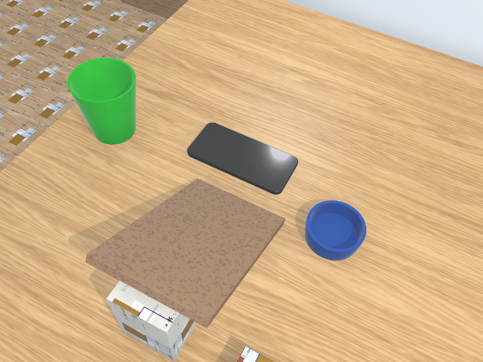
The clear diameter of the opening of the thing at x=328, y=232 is 67 mm.
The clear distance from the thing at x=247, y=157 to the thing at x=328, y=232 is 54 mm.
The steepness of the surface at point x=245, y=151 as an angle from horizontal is 0 degrees.
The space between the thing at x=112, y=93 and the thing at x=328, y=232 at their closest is 282 mm.
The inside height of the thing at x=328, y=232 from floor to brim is 22 mm.
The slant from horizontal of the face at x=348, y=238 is 0 degrees.
